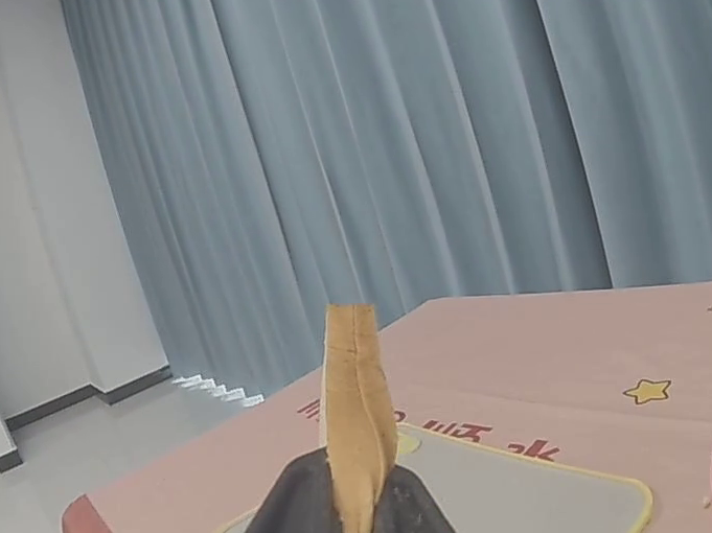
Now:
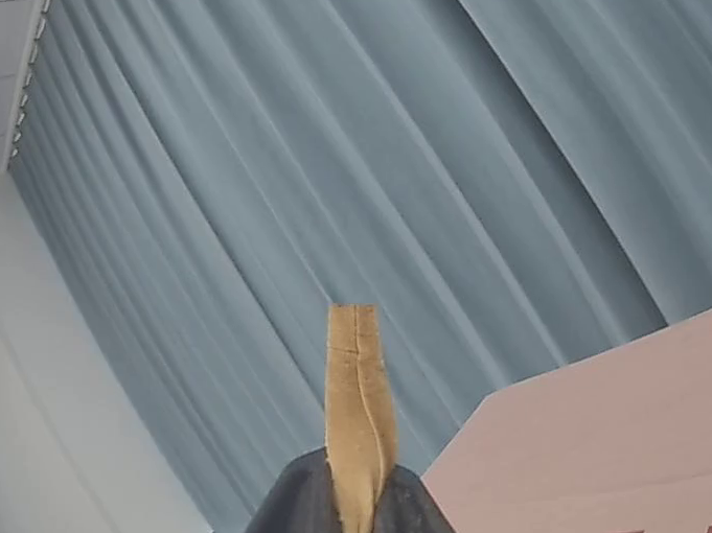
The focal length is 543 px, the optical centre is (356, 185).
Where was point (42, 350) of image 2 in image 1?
[51, 162]
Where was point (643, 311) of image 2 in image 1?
[596, 271]
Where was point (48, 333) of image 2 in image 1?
[60, 148]
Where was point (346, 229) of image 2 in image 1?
[359, 121]
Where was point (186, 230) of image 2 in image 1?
[213, 82]
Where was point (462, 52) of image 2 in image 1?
out of view
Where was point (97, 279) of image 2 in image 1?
[118, 107]
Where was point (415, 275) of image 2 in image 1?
[409, 180]
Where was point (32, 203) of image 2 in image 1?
[72, 21]
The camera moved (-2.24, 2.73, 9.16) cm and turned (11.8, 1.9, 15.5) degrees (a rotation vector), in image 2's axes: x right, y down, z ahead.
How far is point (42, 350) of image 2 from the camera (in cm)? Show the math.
Same point in image 1: (51, 162)
Lens distortion: too large to triangulate
Estimated depth: about 298.1 cm
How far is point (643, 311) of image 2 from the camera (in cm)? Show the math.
Same point in image 1: (596, 271)
Lens distortion: too large to triangulate
Estimated depth: about 100.7 cm
